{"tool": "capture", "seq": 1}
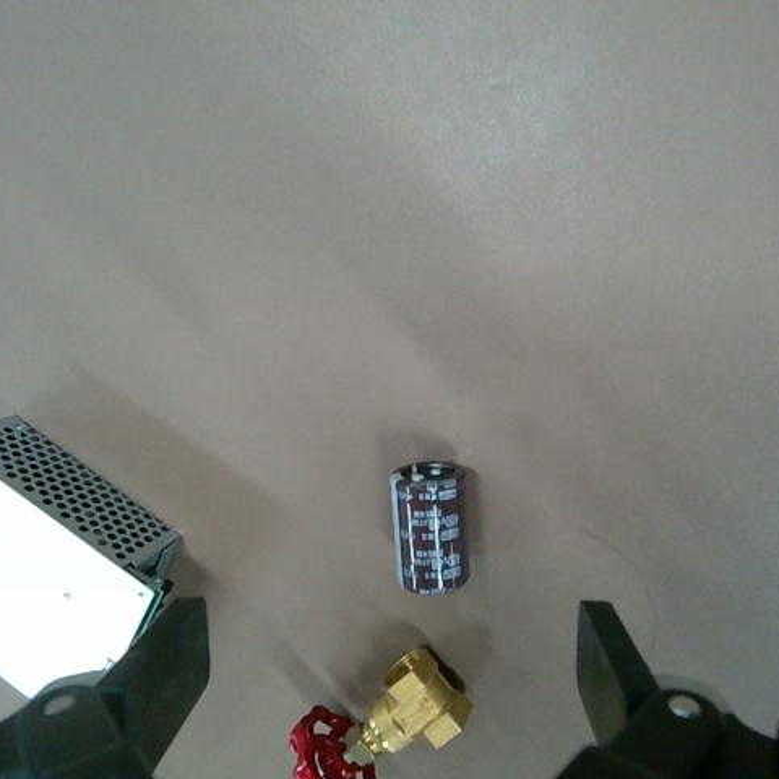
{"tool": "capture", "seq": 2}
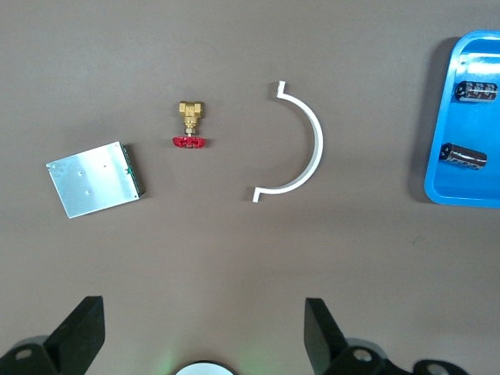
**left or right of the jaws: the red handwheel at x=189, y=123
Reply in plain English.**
Confirmed: left.

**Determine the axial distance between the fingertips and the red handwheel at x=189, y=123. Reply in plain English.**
38.9 cm forward.

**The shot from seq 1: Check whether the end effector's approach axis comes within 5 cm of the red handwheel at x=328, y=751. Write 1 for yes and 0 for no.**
0

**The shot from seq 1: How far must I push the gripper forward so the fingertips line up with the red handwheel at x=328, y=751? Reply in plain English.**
Estimated 10.2 cm.

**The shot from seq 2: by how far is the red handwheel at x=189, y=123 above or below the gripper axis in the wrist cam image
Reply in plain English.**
Target offset 13.0 cm up.

